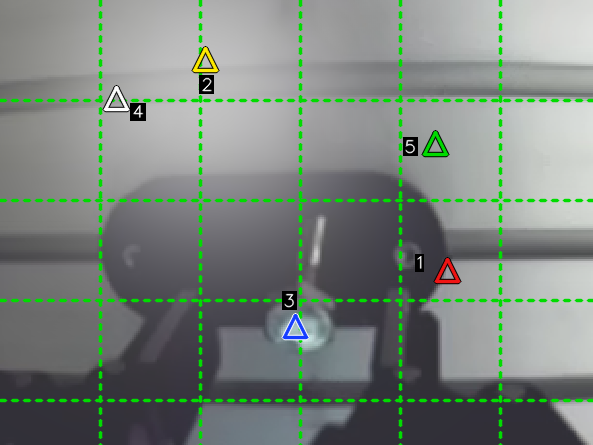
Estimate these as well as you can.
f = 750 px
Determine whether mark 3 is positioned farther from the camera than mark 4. no
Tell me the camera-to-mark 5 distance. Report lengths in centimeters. 21.5 cm
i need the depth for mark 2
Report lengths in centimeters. 21.7 cm
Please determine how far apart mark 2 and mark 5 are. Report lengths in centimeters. 7.2 cm
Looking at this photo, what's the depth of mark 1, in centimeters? 22.4 cm
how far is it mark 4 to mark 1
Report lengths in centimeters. 11.6 cm
